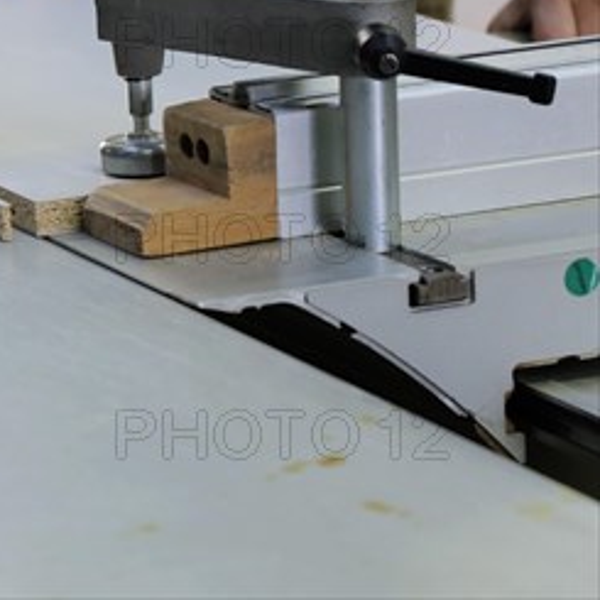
> From the camera, how far is the black clamp lever at (444,67)? Round it. Reply in plain English.
I'd say 1.9 meters.
> Compute the depth of the wooden block in camera coordinates. Round it. Reply in plain English.
2.1 meters or so.
> When you look at this photo, can you tell me which of the two, point (199,368) or point (522,18), is positioned farther away from the camera that took it? Reply in plain English.
Point (522,18) is further.
> What depth would a depth sensor at the camera report for point (280,180)? Round it. Reply in plain English.
2.1 meters from the camera.
> What's the range from the camera to point (133,238)? Round it. Reply in plain English.
Estimated at 2.0 meters.
> How far from the black clamp lever at (444,67) is the wooden block at (197,187)? Round it. Reply in plain English.
roughly 0.2 meters
